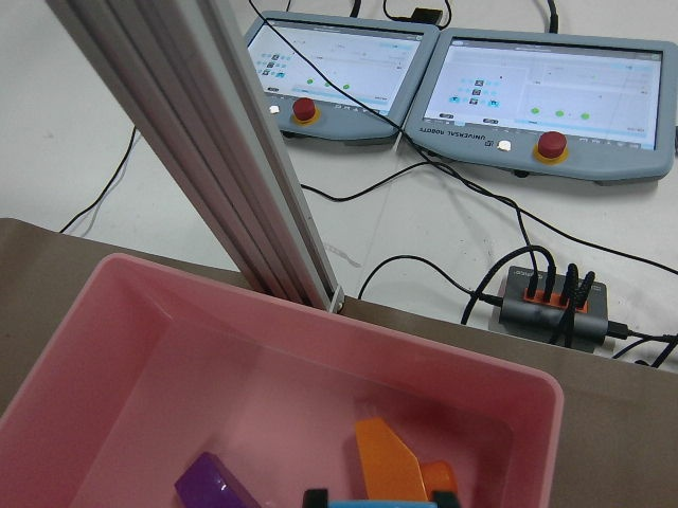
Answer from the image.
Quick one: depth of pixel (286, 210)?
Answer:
27.8 centimeters
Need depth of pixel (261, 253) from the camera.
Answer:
32.8 centimeters
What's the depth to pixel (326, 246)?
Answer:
58.5 centimeters
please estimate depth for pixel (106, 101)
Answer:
80.1 centimeters
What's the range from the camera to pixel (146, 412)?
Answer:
40.2 centimeters
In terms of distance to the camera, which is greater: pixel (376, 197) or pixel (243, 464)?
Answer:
Pixel (376, 197)
